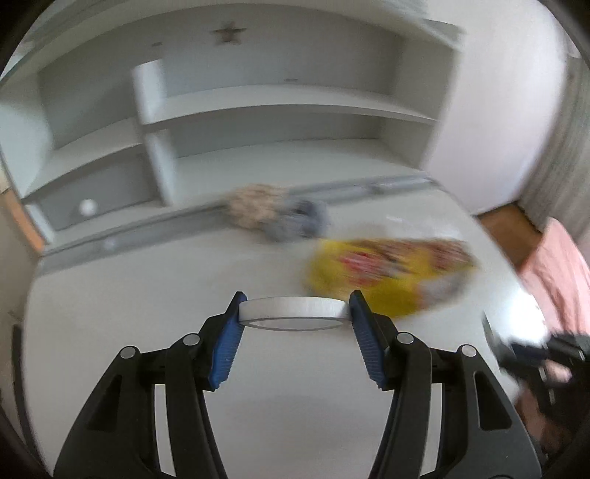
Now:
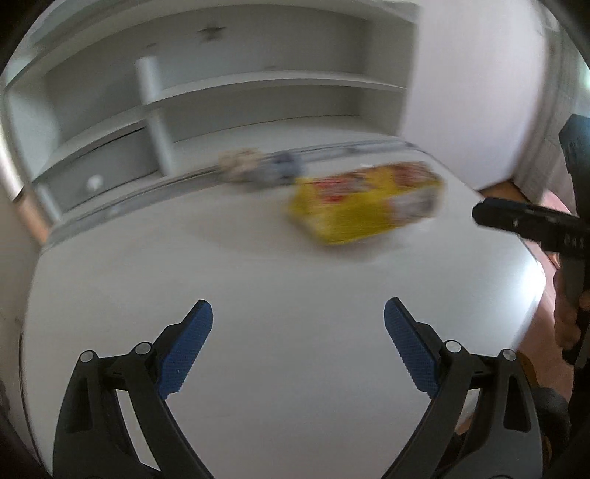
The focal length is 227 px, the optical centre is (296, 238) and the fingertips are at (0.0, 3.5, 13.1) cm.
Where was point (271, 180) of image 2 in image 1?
[290, 234]
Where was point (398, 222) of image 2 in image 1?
[424, 306]
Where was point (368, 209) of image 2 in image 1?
[397, 295]
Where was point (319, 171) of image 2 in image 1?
[342, 222]
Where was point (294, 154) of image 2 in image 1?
[316, 203]
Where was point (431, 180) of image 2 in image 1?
[466, 263]
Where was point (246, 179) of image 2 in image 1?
[260, 228]
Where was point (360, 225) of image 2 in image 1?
[386, 308]
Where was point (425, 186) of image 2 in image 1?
[459, 269]
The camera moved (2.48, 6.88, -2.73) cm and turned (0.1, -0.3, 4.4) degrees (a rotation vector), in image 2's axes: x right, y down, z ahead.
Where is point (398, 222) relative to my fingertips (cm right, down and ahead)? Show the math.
In image 1: (424, 306)
Lens distortion: too large to triangulate
Estimated depth ≈ 20.4 cm
Right of the camera ≈ 9.9 cm
Down from the camera ≈ -1.6 cm
Offset = (right, down, depth) − fingertips = (9.9, -1.6, 20.4) − (0.0, 3.5, 13.1) = (9.9, -5.1, 7.3) cm
Would the fingertips close on that exact spot? no
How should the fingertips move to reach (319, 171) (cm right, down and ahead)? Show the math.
In image 1: (342, 222)
Lens distortion: small
With the camera's turn undone = (342, 222) rotated by (-0.1, 0.3, -4.4) degrees = (342, 219)
Parallax in y = 219 − 171 = 48 px
Pixels from centre = 219 − 238 = -19 px
Depth = (focal length × move down − pixels from centre × move ahead) ÷ parallax = (227 × 6.88 − (-19) × (-2.73)) ÷ 48 = (1561.76 − 51.87) ÷ 48 = 1509.89 ÷ 48 = 31.5 cm
Right of the camera ≈ 3.3 cm
Down from the camera ≈ -9.8 cm
Offset = (right, down, depth) − fingertips = (3.3, -9.8, 31.5) − (0.0, 3.5, 13.1) = (3.3, -13.3, 18.4) cm
Would the fingertips close on that exact spot? no
